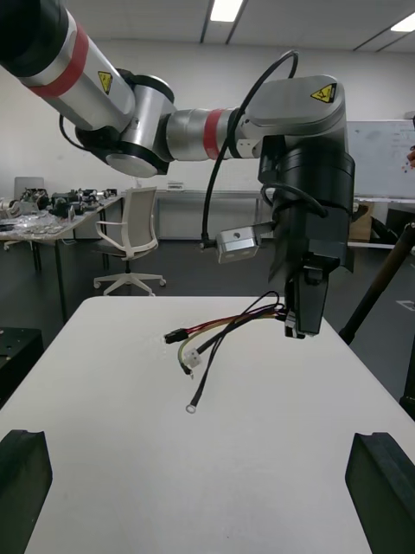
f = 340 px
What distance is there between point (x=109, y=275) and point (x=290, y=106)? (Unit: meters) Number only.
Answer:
3.34
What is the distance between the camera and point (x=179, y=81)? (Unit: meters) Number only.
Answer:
4.53
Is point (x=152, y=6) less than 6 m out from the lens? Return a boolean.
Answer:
true
